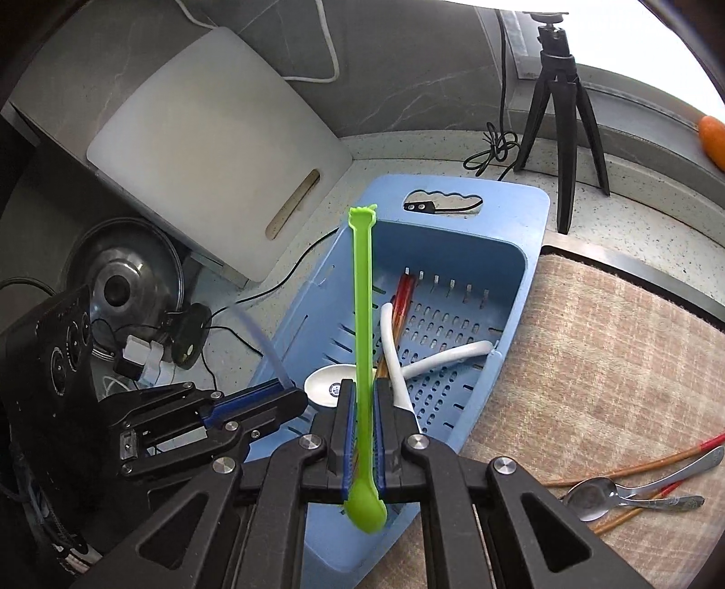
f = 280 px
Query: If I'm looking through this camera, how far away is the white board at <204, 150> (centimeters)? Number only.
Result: 27.8
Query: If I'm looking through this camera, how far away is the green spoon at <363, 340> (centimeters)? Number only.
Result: 12.2
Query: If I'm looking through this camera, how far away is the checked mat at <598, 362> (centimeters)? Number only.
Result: 14.7
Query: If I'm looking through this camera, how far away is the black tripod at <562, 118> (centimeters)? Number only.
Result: 14.5
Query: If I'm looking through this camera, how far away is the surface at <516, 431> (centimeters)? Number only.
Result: 16.2
